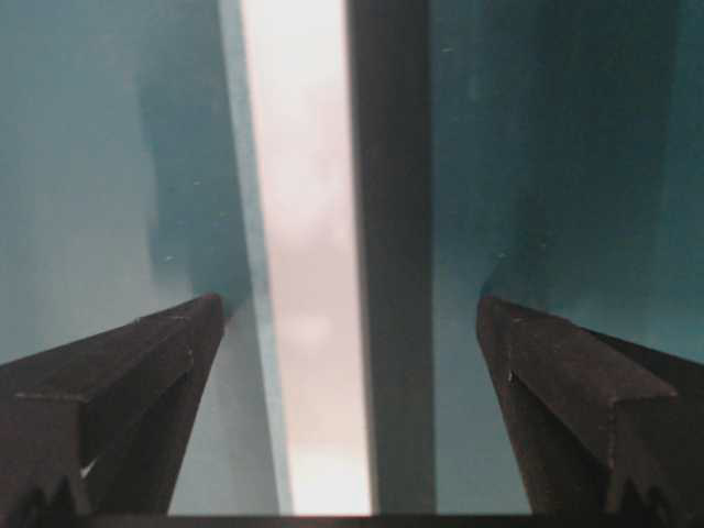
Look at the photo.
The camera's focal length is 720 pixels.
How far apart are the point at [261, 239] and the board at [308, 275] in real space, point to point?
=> 1.4 cm
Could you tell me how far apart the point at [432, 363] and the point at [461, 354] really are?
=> 0.7 cm
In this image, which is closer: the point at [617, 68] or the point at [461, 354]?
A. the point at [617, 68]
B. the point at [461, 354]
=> A
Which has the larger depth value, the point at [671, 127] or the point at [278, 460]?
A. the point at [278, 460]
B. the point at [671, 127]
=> A
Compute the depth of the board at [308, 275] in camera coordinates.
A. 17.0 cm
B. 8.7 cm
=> A
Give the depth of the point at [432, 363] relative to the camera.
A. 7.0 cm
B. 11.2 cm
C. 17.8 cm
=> C
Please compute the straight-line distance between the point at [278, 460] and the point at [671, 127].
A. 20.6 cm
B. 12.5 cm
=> B
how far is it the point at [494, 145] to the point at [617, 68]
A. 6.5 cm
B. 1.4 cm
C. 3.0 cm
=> C
